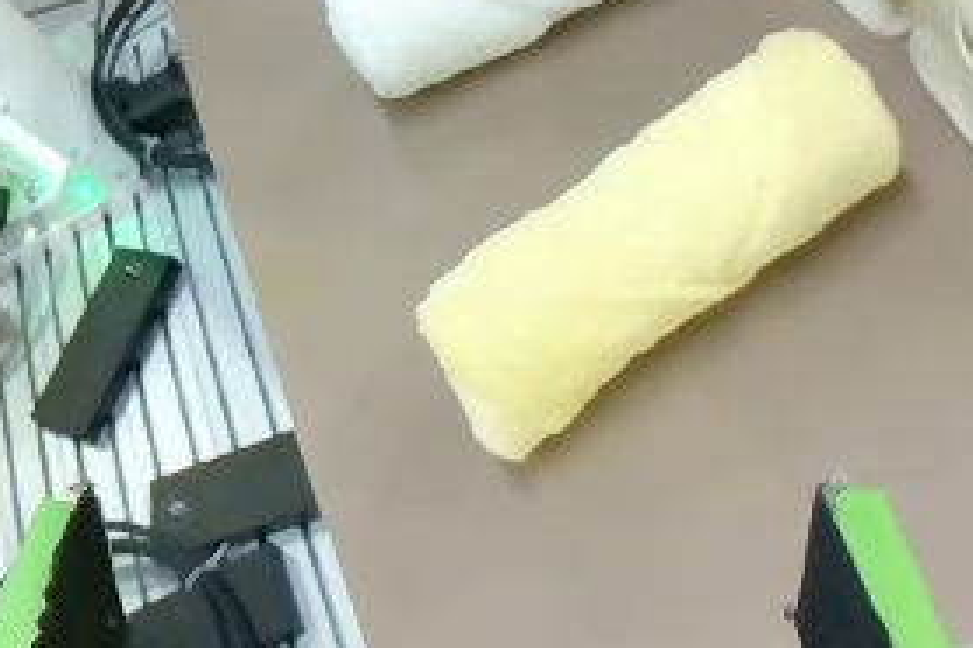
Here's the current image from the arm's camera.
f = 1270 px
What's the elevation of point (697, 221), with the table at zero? It's 6 centimetres up.
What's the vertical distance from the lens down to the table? The camera is at 49 centimetres.
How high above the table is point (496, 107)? It's 0 centimetres up.
